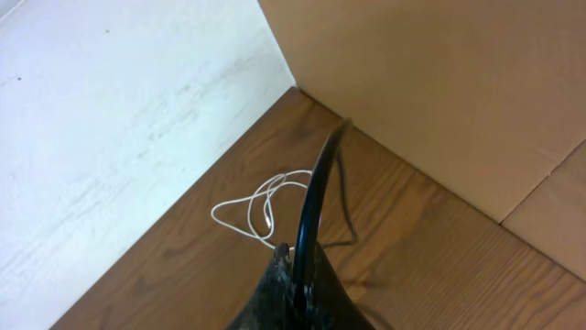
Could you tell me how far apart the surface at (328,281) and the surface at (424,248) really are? 37.9 cm
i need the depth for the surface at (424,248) 39.6 cm
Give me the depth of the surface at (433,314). 36.2 cm
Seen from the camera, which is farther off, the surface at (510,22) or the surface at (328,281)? the surface at (510,22)
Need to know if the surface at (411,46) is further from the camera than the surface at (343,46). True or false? false
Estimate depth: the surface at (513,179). 30.4 cm
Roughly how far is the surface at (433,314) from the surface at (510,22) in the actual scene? 32.8 cm
